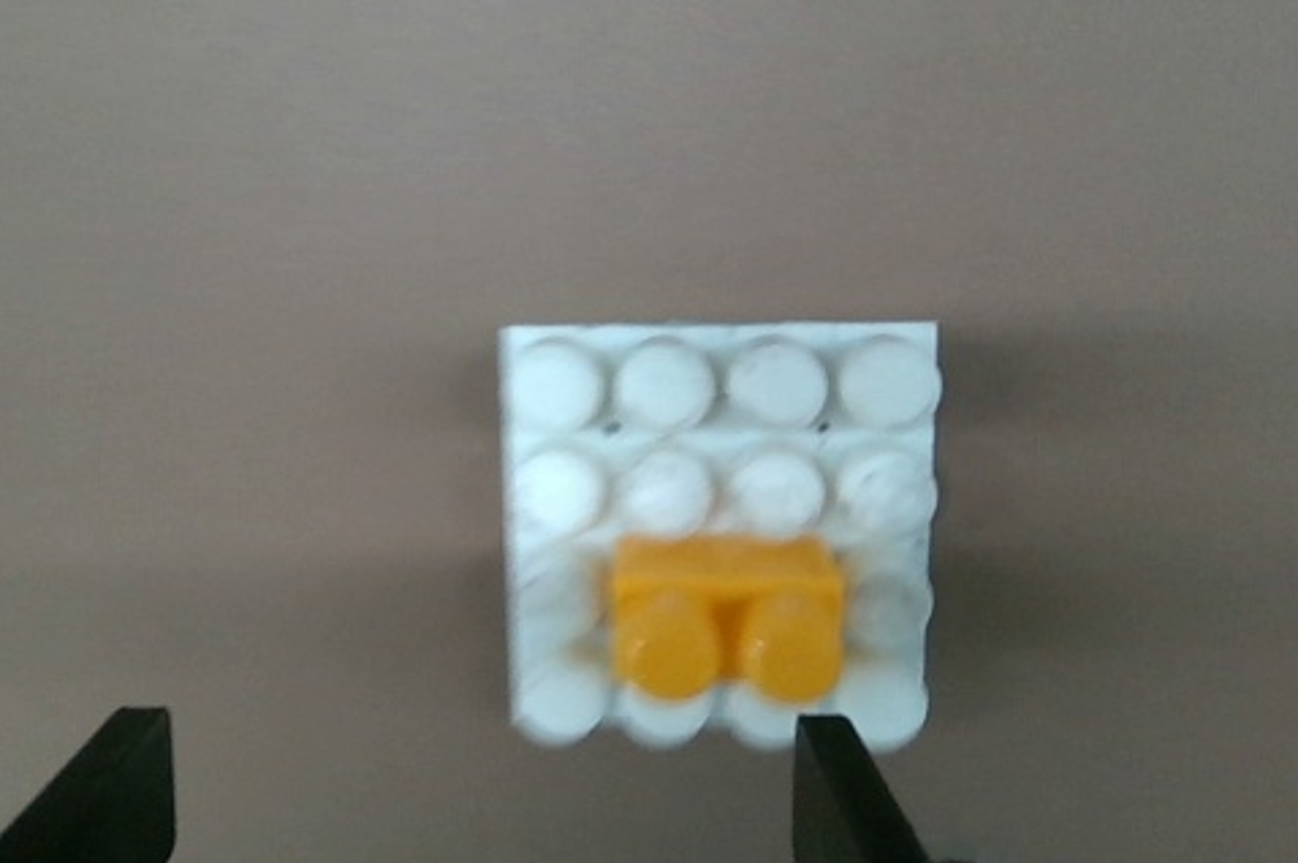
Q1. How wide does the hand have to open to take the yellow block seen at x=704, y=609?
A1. 1.6 inches

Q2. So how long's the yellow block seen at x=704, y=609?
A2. 2.4 inches

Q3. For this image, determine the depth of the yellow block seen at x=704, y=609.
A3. 11.0 inches

